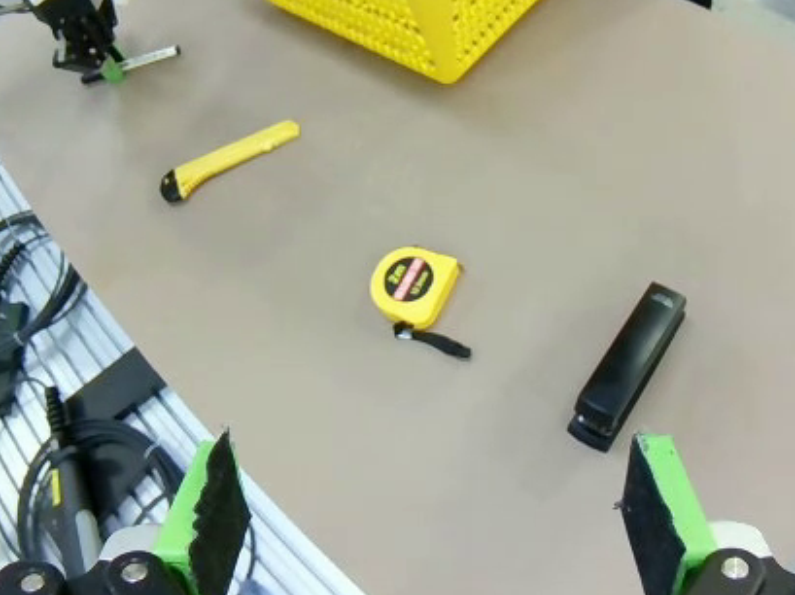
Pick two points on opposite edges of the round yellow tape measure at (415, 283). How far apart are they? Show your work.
Physical size ~ 7.2 cm
Edge pixels: (411, 248), (423, 341)
Apparent size = sqrt((423 - 411)**2 + (341 - 248)**2) = 94 px
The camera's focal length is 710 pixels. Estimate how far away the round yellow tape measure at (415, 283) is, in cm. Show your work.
Distance from the camera = focal length * physical size / apparent size = 710 * 7.2 / 94 = 54.4 cm
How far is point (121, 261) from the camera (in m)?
0.625
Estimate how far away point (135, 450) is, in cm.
66.2
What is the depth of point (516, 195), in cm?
57.6
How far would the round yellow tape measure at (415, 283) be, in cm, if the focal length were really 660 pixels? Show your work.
Distance from the camera = focal length * physical size / apparent size = 660 * 7.2 / 94 = 50.6 cm
